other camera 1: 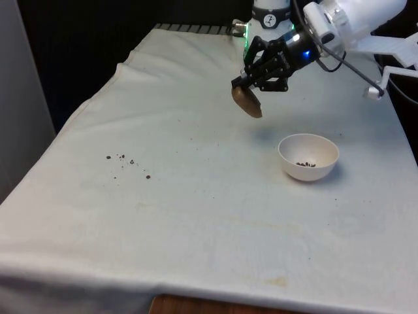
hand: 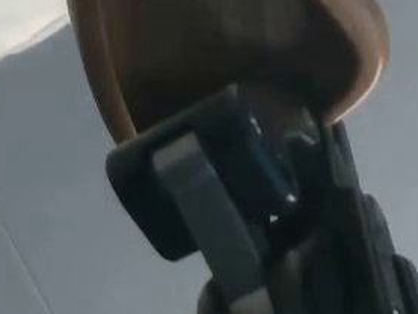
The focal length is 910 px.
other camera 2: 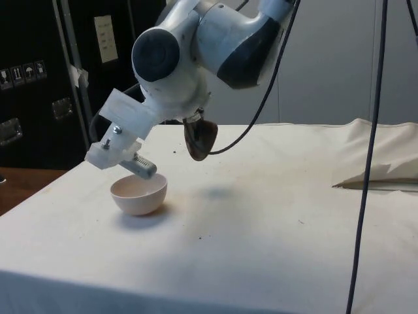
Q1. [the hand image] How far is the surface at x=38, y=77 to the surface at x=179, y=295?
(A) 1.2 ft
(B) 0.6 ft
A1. (A)

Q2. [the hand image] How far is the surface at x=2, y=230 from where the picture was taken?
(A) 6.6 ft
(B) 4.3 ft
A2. (B)

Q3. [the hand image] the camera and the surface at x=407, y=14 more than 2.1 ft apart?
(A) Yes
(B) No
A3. (A)

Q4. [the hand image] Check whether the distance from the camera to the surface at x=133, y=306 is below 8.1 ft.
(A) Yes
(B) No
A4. (A)

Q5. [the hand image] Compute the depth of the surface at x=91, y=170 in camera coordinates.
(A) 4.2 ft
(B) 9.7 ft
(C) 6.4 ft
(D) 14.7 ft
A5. (A)

